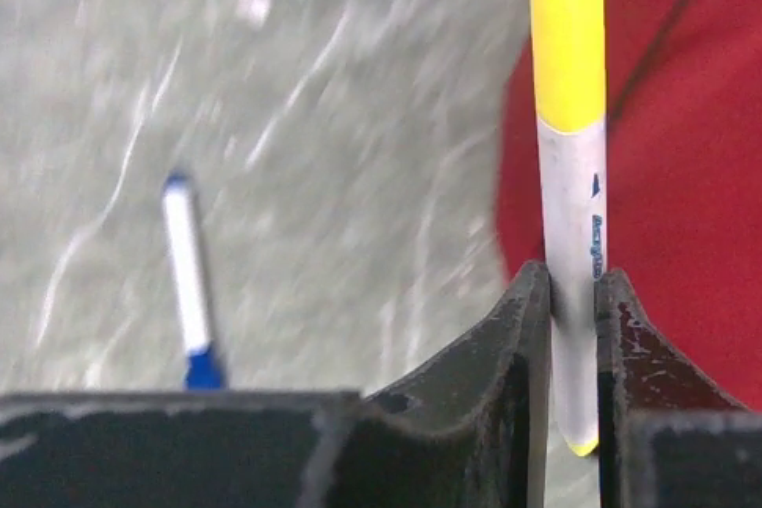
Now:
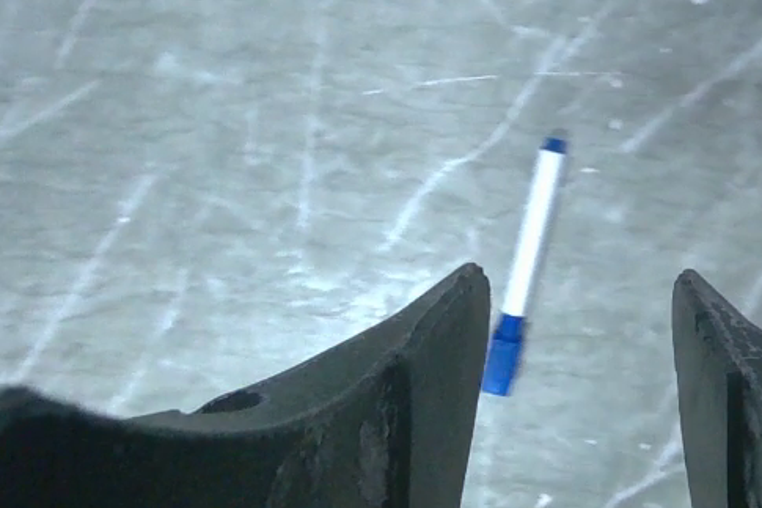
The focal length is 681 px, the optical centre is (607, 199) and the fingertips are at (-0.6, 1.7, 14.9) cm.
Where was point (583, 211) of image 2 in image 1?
[232, 232]
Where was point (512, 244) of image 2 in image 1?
[171, 289]
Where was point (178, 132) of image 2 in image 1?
out of view
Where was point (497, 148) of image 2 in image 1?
[121, 206]
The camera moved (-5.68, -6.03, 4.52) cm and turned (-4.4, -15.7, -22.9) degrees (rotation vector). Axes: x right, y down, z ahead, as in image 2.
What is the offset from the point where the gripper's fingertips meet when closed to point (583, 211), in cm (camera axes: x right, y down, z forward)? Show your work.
Match in image 1: (232, 232)
Lens distortion: small
Corrected for the turn = (232, 232) rotated by (4.4, 15.7, 22.9) degrees = (467, 80)
Parallax in y = 80 - 211 = -131 px
Pixels from centre = 80 - 199 = -119 px
Depth = (focal length * move down - pixels from centre * move ahead) / parallax = (681 * (-6.03) - (-119) * 4.52) / (-131) = (-4106.43 - (-537.88)) / (-131) = -3568.55 / (-131) = 27.2 cm
Right of the camera = (x - centre x) * depth / focal length = (583 - 607) * 27.2 / 681 = -1.0 cm
Down from the camera = (y - centre y) * depth / focal length = (211 - 199) * 27.2 / 681 = 0.5 cm
From the fingertips = (right, down, depth) - fingertips = (-1.0, 0.5, 27.2) - (-0.6, 1.7, 14.9) = (-0.4, -1.2, 12.3) cm
Would the fingertips close on that exact spot? no
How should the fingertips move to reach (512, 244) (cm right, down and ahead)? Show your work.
Match in image 1: (171, 289)
Lens distortion: small
Corrected for the turn = (171, 289) rotated by (4.4, 15.7, 22.9) degrees = (405, 108)
Parallax in y = 108 - 244 = -136 px
Pixels from centre = 108 - 199 = -91 px
Depth = (focal length * move down - pixels from centre * move ahead) / parallax = (681 * (-6.03) - (-91) * 4.52) / (-136) = (-4106.43 - (-411.32)) / (-136) = -3695.11 / (-136) = 27.2 cm
Right of the camera = (x - centre x) * depth / focal length = (512 - 607) * 27.2 / 681 = -3.8 cm
Down from the camera = (y - centre y) * depth / focal length = (244 - 199) * 27.2 / 681 = 1.8 cm
From the fingertips = (right, down, depth) - fingertips = (-3.8, 1.8, 27.2) - (-0.6, 1.7, 14.9) = (-3.2, 0.1, 12.3) cm
Would the fingertips close on that exact spot? no
